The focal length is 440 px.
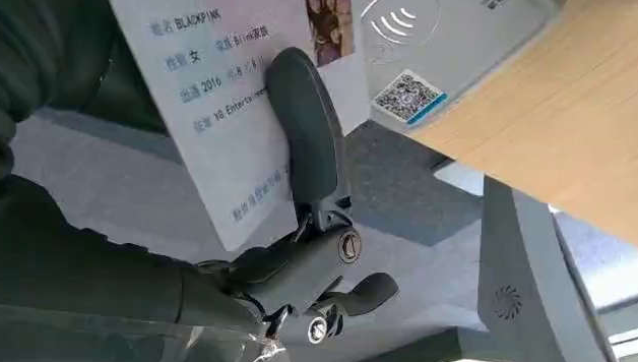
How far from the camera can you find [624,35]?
20.1 centimetres

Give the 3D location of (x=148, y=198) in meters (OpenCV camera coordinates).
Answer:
(-0.600, 0.063, 1.554)

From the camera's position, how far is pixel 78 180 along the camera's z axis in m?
1.430

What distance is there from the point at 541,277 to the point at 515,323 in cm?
14.3

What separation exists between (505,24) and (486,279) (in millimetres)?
1235

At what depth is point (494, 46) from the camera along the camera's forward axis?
6.32 inches

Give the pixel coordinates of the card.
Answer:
[226,78]

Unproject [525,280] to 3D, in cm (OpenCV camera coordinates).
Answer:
(54.6, 26.1, 115.7)

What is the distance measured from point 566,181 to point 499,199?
3.521ft

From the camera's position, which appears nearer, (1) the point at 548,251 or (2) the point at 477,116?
(2) the point at 477,116

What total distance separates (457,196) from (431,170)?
229mm

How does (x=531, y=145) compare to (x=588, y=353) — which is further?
(x=588, y=353)

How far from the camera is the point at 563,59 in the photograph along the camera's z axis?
0.210m

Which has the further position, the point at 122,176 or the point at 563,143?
the point at 122,176

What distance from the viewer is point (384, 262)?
2124mm

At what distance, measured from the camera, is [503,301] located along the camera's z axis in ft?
3.915

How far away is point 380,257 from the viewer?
2080mm

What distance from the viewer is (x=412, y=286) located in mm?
2383
